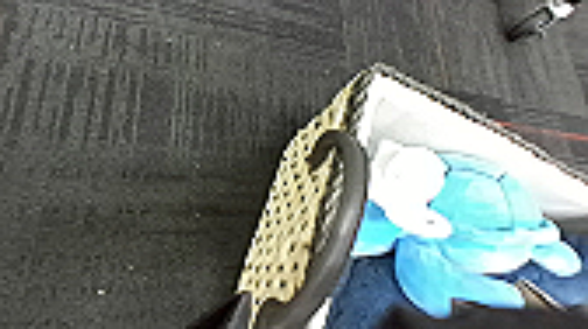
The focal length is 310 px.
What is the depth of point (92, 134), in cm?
32.1
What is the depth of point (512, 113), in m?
0.594
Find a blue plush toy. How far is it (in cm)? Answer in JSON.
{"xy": [502, 236], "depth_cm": 23.8}
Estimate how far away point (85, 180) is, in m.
0.307
